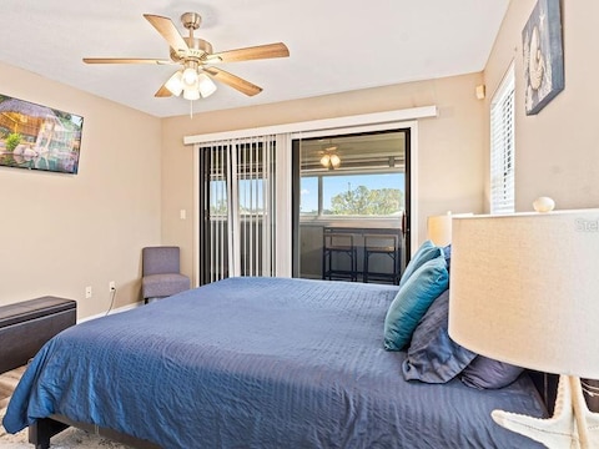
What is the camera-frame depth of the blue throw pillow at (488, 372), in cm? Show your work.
Edge pixels: (459, 377), (524, 369)
Physical size across the view: about 21.1 cm
Size in the image = sqrt((524 - 459)^2 + (377 - 369)^2) = 65 px
Focal length: about 390 px
Depth = focal length * physical size / size in the image = 390 * 21.1 / 65 = 126.6 cm
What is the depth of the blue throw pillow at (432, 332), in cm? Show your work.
Edge pixels: (447, 289), (447, 382)
Physical size across the view: about 31.9 cm
Size in the image = 382 - 289 = 93 px
Depth = focal length * physical size / size in the image = 390 * 31.9 / 93 = 133.8 cm
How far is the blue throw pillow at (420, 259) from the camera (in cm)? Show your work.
Edge pixels: (399, 282), (441, 249)
Physical size across the view: about 30.3 cm
Size in the image = sqrt((441 - 399)^2 + (282 - 249)^2) = 53 px
Depth = focal length * physical size / size in the image = 390 * 30.3 / 53 = 223.0 cm
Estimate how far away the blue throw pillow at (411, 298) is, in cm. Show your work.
Edge pixels: (444, 257), (384, 345)
Physical size across the view: about 42.8 cm
Size in the image = sqrt((444 - 384)^2 + (345 - 257)^2) = 107 px
Depth = focal length * physical size / size in the image = 390 * 42.8 / 107 = 156.0 cm
